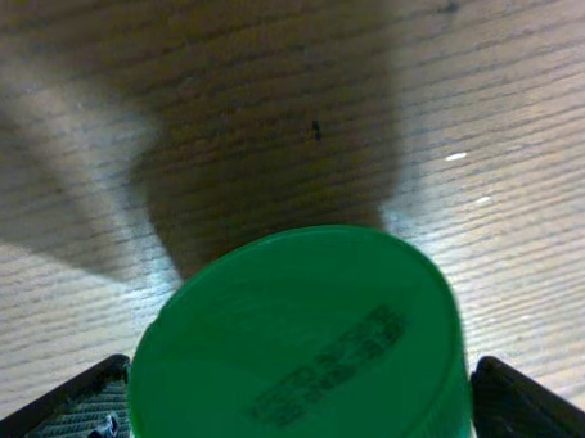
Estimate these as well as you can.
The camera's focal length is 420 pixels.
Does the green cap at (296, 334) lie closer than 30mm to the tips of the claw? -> Yes
